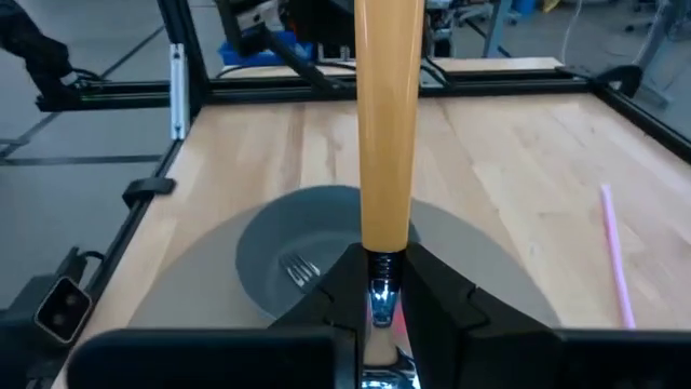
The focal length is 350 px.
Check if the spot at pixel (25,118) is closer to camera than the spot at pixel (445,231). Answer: no
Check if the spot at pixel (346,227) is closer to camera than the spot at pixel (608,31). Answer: yes
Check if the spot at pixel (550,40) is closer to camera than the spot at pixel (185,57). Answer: no
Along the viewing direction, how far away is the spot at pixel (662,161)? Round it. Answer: 50 centimeters
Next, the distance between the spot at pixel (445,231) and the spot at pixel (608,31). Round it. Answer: 473 centimeters
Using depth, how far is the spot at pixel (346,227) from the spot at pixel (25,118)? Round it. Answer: 333 centimeters
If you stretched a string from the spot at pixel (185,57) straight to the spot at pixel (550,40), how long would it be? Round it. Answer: 408 centimeters
